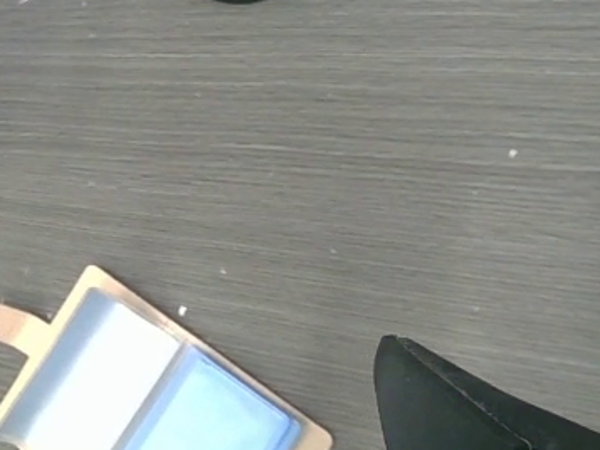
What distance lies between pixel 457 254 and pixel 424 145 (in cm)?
5.6

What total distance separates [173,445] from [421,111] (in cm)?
19.9

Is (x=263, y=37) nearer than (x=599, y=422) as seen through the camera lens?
No

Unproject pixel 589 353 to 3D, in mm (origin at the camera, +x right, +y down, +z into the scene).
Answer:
(117, 54, 318)

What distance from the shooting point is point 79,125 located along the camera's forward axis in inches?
16.45

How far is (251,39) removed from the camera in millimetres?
403

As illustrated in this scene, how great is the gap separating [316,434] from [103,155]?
0.196 metres

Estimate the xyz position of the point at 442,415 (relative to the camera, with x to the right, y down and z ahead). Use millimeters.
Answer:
(21, 29, 115)

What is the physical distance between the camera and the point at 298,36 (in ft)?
1.299

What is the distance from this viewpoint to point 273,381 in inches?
13.61

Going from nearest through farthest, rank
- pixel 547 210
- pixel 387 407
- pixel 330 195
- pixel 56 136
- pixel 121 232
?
pixel 387 407
pixel 547 210
pixel 330 195
pixel 121 232
pixel 56 136

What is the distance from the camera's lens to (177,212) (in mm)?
385

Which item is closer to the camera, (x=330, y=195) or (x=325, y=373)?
(x=325, y=373)

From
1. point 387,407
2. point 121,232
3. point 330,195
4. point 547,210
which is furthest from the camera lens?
point 121,232

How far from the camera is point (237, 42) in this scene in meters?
0.405

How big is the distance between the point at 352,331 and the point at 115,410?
121 mm

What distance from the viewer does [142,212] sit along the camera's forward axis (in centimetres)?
39.0

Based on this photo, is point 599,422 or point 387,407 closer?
point 387,407

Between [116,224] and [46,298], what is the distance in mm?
58

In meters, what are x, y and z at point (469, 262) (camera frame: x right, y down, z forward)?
(0.074, 0.017, 0.340)

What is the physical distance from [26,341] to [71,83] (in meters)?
0.158

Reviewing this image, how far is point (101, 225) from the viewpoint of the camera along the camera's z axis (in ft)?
1.292

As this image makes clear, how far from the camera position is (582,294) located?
325mm
